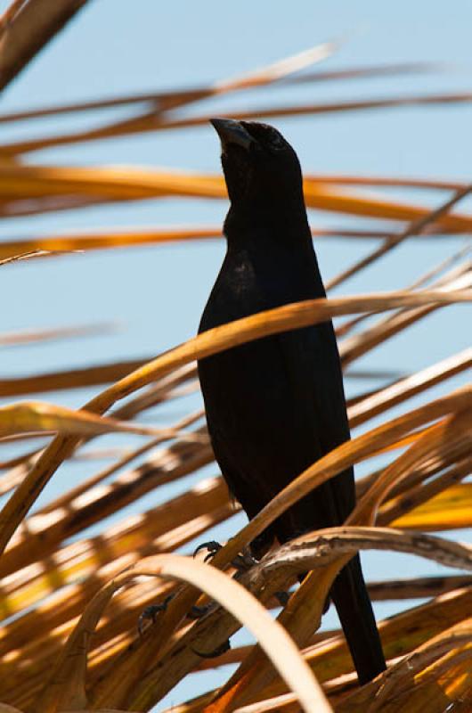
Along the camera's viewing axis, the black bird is 73.3 cm out.
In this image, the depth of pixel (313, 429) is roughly 72.9 cm.
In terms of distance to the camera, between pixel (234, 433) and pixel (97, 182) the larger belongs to pixel (234, 433).
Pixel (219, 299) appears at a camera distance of 72.4 cm.
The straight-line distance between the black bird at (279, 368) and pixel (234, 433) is 3.2 cm.
